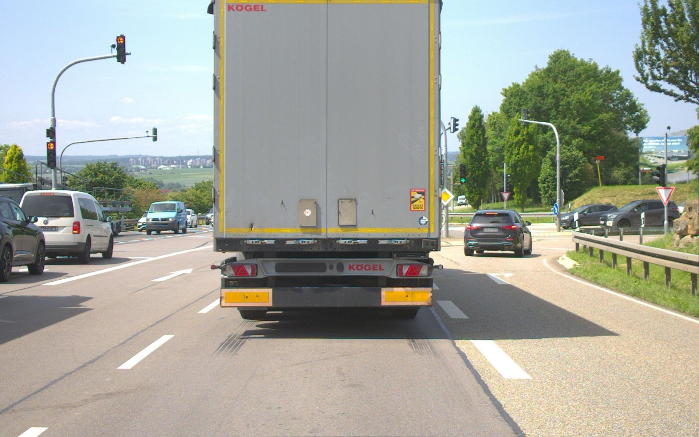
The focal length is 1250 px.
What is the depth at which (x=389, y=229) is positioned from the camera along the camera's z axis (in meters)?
13.8

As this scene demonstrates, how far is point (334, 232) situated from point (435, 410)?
4634mm

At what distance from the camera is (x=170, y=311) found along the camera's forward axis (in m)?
17.5

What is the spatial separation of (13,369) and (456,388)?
4029 mm

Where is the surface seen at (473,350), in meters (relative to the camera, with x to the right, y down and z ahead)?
(1.35, 1.45, 13.31)

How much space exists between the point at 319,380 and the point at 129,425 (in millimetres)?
2557

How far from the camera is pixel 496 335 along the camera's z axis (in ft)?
49.2

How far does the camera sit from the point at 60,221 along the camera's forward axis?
3078 cm

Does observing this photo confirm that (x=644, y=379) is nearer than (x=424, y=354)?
Yes

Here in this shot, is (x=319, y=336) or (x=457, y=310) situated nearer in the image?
(x=319, y=336)

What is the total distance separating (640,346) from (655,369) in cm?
190

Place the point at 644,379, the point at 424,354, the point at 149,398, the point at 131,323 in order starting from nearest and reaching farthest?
the point at 149,398
the point at 644,379
the point at 424,354
the point at 131,323

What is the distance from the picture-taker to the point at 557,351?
1335 centimetres

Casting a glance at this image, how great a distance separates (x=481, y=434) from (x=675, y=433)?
1321 mm

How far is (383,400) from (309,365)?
7.54 feet

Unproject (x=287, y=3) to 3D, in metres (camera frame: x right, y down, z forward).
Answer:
(-0.65, -2.29, 13.67)

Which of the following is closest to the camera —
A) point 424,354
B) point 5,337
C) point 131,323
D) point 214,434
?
point 214,434

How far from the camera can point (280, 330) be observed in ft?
49.8

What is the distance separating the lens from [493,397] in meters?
10.1

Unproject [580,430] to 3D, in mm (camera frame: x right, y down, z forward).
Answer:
(1611, 1489, 8633)

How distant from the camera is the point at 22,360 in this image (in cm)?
1202

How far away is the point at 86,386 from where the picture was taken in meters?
10.4

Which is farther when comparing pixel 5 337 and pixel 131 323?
pixel 131 323
